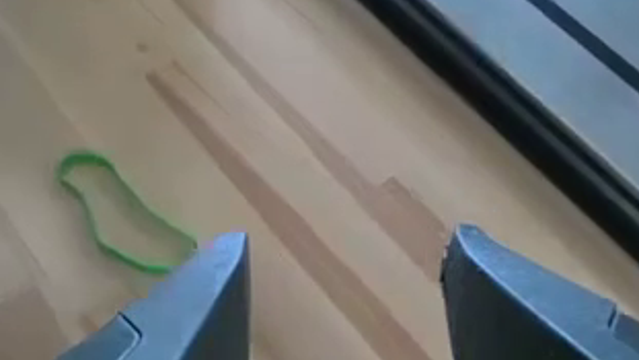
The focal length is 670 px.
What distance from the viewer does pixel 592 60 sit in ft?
5.720

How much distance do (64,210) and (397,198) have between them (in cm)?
15.4

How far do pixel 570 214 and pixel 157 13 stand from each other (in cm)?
24.2

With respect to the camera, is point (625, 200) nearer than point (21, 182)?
No

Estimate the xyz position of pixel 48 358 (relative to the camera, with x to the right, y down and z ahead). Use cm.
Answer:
(-10.3, 6.7, 25.1)

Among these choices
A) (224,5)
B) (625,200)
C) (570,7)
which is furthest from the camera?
(570,7)

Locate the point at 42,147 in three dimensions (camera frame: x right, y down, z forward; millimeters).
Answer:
(-126, -15, 297)

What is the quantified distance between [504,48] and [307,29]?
4.663 ft

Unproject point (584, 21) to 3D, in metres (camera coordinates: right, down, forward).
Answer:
(0.722, -0.434, 1.822)

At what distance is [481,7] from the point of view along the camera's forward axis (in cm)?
176.1

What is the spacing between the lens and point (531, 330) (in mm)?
76

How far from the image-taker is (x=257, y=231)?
0.300 m

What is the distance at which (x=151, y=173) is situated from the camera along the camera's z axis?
0.992 ft

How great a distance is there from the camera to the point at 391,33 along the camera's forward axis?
388mm

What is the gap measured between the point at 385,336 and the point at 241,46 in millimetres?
169

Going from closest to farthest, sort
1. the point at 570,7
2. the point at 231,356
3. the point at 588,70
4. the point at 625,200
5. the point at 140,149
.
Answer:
1. the point at 231,356
2. the point at 140,149
3. the point at 625,200
4. the point at 588,70
5. the point at 570,7

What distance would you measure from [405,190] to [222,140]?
9.3 centimetres

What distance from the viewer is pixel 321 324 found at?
285 millimetres

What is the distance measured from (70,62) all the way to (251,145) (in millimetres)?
100

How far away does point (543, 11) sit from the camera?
71.20 inches

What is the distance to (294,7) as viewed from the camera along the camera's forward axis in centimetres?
38.1

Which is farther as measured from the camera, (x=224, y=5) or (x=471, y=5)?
(x=471, y=5)

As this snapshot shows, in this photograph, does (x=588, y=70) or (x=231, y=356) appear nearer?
(x=231, y=356)
